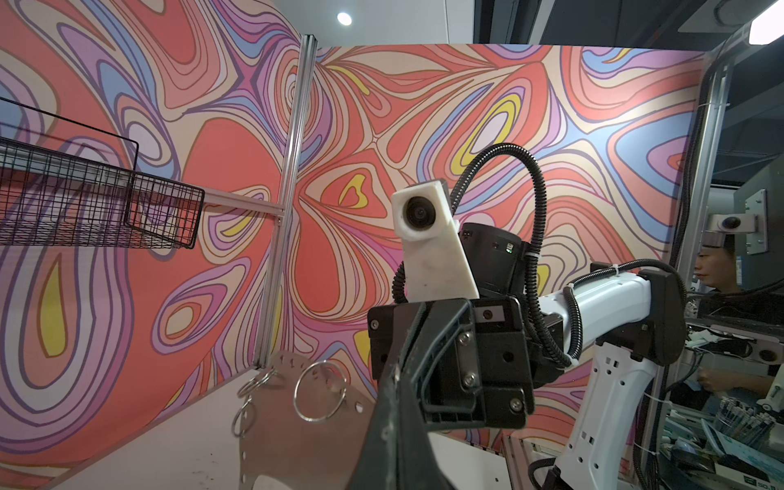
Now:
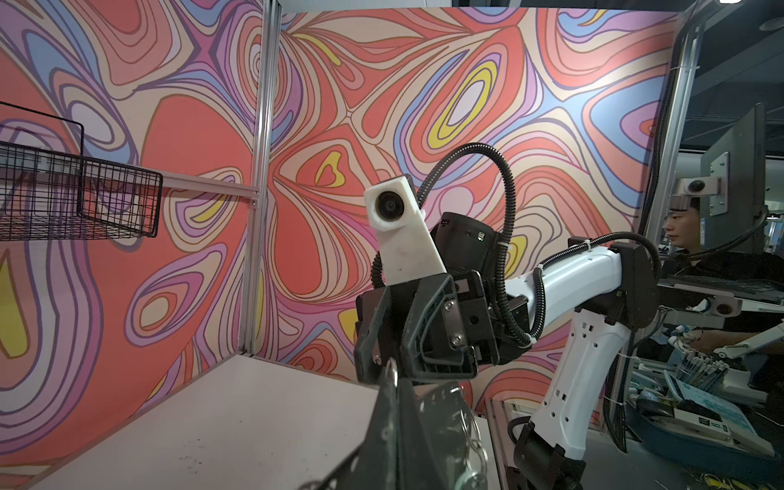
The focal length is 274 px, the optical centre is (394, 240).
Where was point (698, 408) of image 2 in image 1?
[742, 465]
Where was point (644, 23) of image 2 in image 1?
[669, 61]
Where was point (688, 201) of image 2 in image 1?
[722, 238]
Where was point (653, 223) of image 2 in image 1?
[684, 258]
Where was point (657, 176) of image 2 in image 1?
[688, 210]
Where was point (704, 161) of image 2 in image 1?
[738, 197]
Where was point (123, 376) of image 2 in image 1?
[145, 383]
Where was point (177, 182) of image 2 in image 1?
[212, 197]
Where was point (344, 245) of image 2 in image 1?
[363, 265]
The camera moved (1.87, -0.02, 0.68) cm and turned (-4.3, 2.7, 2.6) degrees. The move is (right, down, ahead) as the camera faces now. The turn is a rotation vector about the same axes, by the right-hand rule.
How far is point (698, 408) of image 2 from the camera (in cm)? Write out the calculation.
Match in image 1: (742, 465)
Lens distortion: small, but non-square pixels can throw off triangulation
Depth: about 62.2 cm
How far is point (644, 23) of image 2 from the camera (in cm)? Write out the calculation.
Match in image 1: (669, 61)
Lens distortion: small, but non-square pixels can throw off triangulation
Depth: about 61.9 cm
